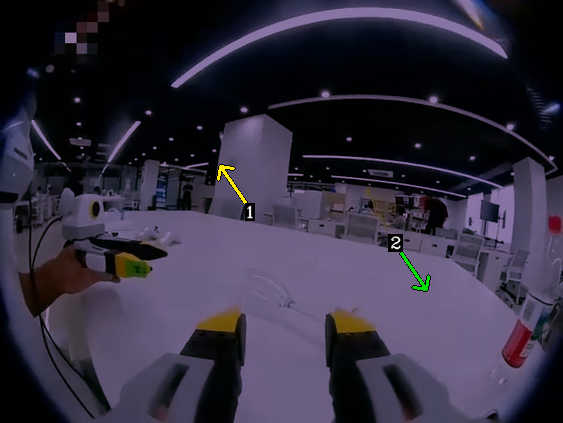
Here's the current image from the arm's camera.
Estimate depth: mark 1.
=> Roughly 3.21 m from the viewpoint.
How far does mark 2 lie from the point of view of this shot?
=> 0.41 m from the camera.
